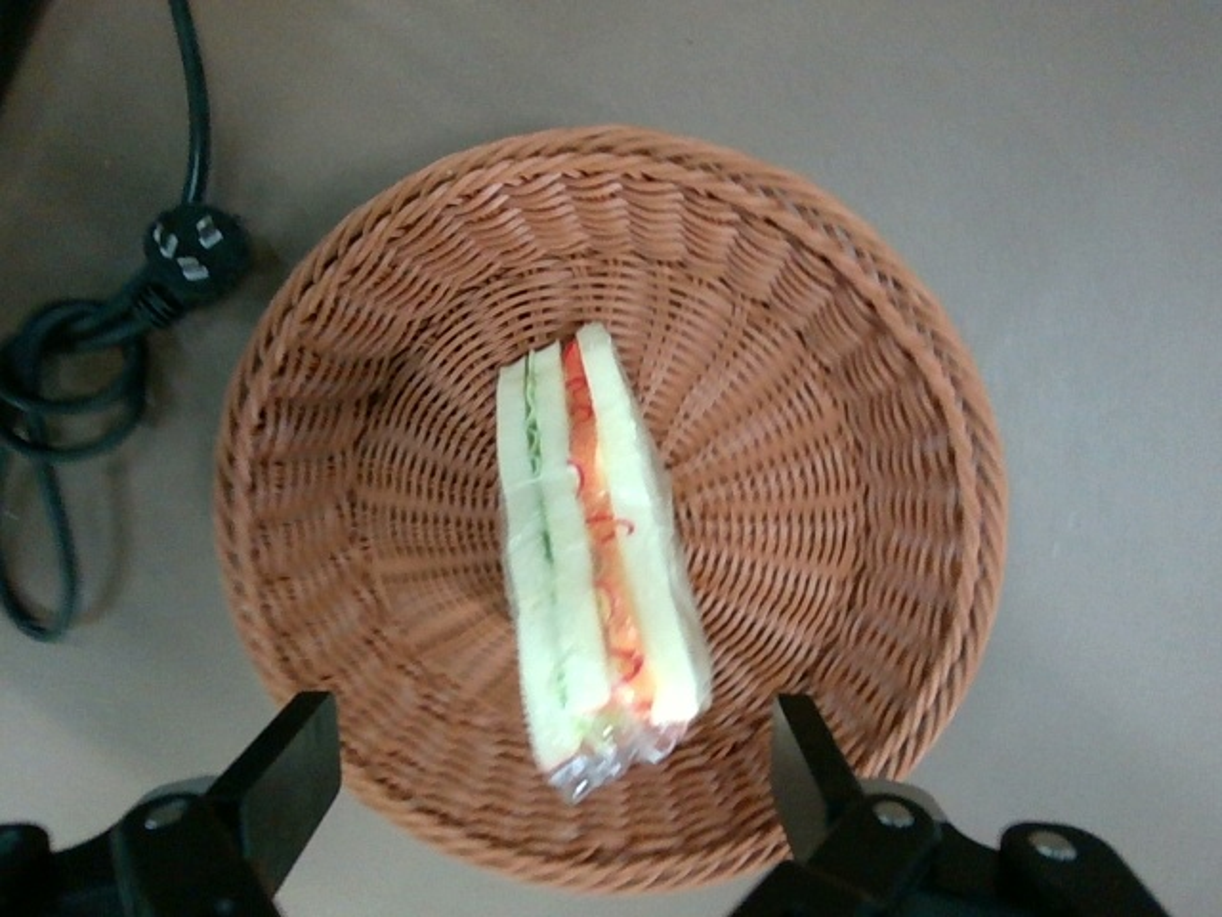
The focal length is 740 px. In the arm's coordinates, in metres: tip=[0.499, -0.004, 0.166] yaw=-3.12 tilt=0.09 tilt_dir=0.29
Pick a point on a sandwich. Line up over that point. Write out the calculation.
Sandwich: at (590, 566)
Where the gripper would land: (588, 616)
Error right in the picture: about -0.001 m
Error up in the picture: about 0.011 m
Picture right, in the arm's axes = (cos(yaw), sin(yaw)) = (cos(-3.12), sin(-3.12)) = (-1.000, -0.022)
Picture up, in the arm's axes = (-sin(yaw), cos(yaw)) = (0.022, -1.000)
Move = error right * picture right + error up * picture up = -0.001 * (-1.000, -0.022) + 0.011 * (0.022, -1.000) = (0.001, -0.011) m
Goal = tip + move = (0.499, -0.004) + (0.001, -0.011) = (0.500, -0.015) m
Length of the move = sqrt(0.001^2 + (-0.011)^2) = 0.011 m
Lined up before moving (within 0.02 m)? 0.011 < 0.02, so yes
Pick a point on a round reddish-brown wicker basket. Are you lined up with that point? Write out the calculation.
Round reddish-brown wicker basket: at (839, 383)
Where the gripper would land: (588, 616)
Error right in the picture: about 0.088 m
Error up in the picture: about 0.059 m
Picture right, in the arm's axes = (cos(yaw), sin(yaw)) = (cos(-3.12), sin(-3.12)) = (-1.000, -0.022)
Picture up, in the arm's axes = (-sin(yaw), cos(yaw)) = (0.022, -1.000)
Move = error right * picture right + error up * picture up = 0.088 * (-1.000, -0.022) + 0.059 * (0.022, -1.000) = (-0.087, -0.061) m
Goal = tip + move = (0.499, -0.004) + (-0.087, -0.061) = (0.412, -0.065) m
Length of the move = sqrt((-0.087)^2 + (-0.061)^2) = 0.106 m
Lined up (within 0.02 m)? 0.106 >= 0.02, so no
